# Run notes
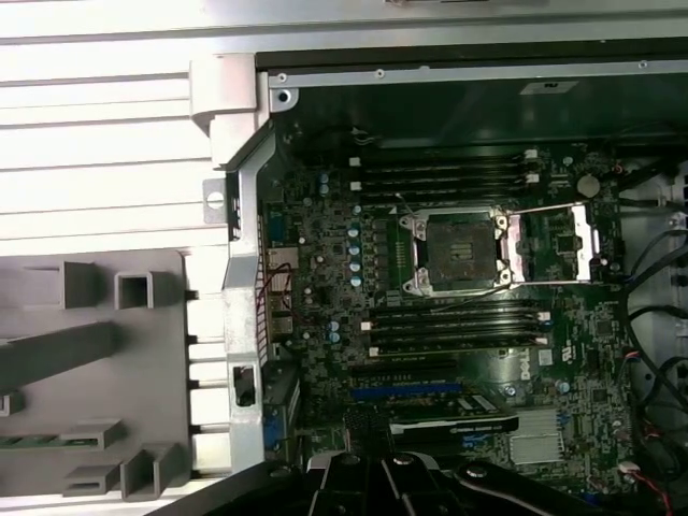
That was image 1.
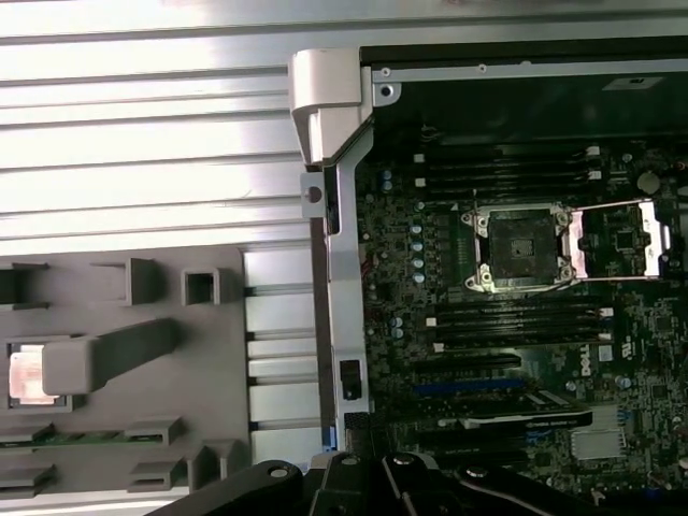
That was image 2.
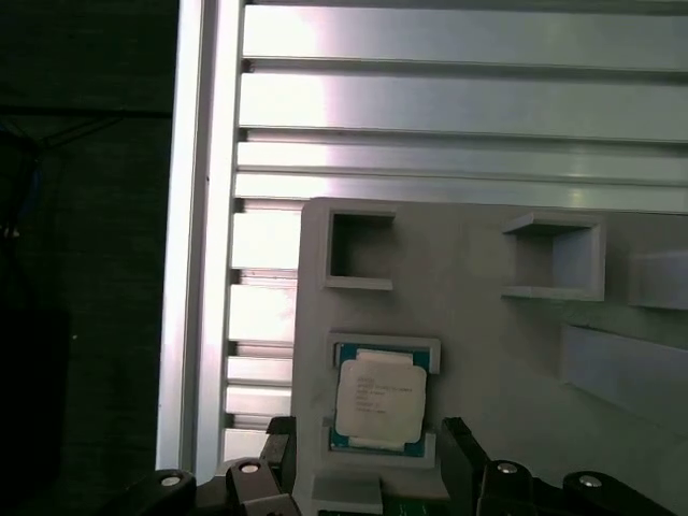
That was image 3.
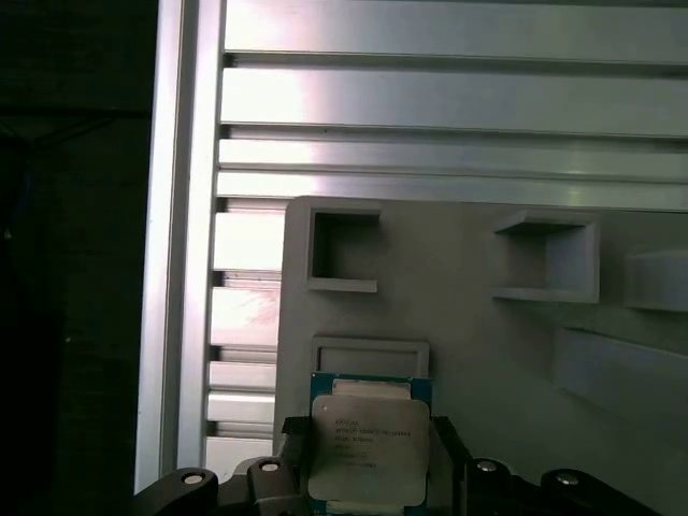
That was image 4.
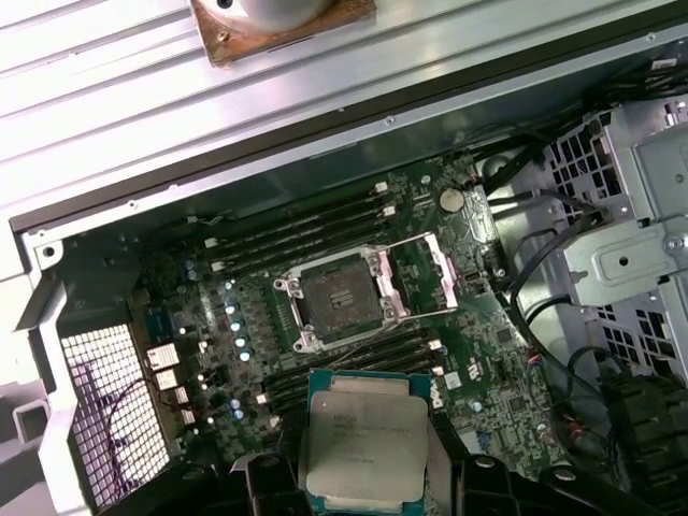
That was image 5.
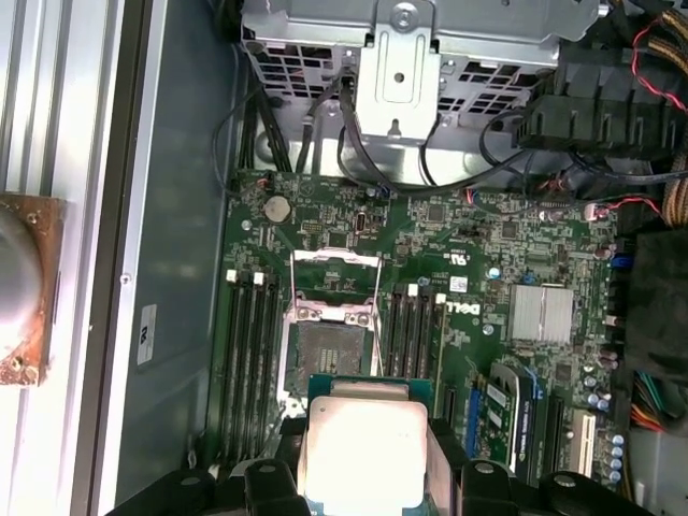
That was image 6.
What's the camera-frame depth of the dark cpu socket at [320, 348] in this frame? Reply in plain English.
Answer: Close to 12.9 inches.
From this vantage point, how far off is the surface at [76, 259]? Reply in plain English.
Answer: Its depth is about 14.0 inches.
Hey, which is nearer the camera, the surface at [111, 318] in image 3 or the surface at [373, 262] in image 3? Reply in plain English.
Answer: the surface at [373, 262] in image 3
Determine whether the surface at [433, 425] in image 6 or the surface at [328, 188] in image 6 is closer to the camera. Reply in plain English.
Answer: Pretty sure it's the surface at [433, 425] in image 6.
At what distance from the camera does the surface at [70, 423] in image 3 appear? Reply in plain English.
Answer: Around 42.2 inches.
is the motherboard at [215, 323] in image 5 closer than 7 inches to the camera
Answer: no
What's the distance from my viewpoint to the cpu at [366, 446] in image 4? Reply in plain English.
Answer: It's roughly 5.9 inches from the lens.
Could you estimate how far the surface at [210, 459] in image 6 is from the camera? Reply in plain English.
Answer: 12.7 inches, roughly.
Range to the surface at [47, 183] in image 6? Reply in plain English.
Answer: Looks like 14.1 inches.
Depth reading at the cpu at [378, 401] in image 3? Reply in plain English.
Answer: The cpu at [378, 401] in image 3 sits about 8.3 inches away.
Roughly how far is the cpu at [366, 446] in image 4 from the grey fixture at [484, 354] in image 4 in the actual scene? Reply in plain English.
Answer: Just about 3.7 inches.
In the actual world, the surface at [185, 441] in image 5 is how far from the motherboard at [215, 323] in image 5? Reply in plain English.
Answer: Looks like 3.9 inches.
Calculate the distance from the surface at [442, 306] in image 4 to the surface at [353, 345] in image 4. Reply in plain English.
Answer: I get 2.0 inches.
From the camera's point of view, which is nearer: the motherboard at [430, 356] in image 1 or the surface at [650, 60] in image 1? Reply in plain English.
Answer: Closer: the surface at [650, 60] in image 1
